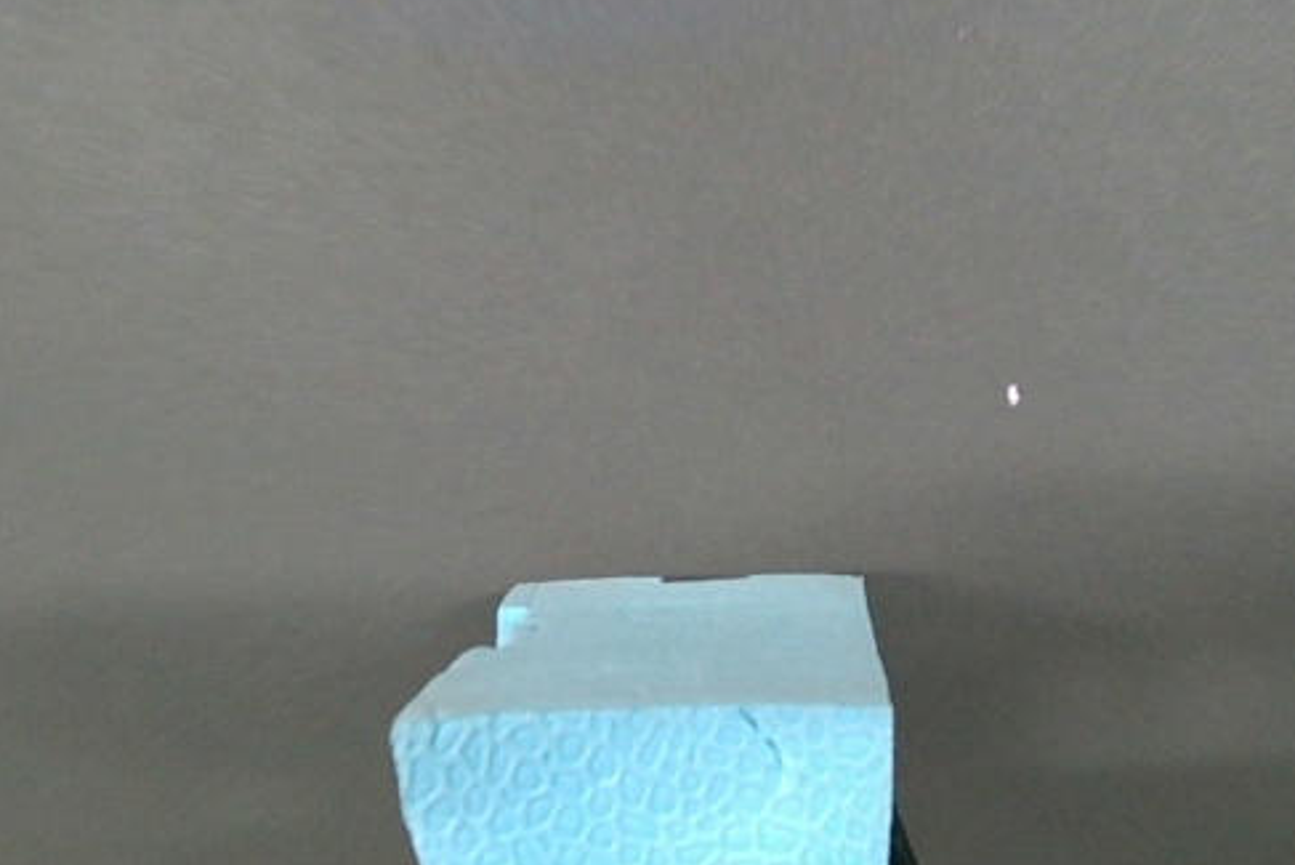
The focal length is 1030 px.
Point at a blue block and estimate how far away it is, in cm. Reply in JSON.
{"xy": [647, 783], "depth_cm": 12.1}
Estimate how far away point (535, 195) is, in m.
0.182
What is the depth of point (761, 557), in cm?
19.2
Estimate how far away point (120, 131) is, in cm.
18.3
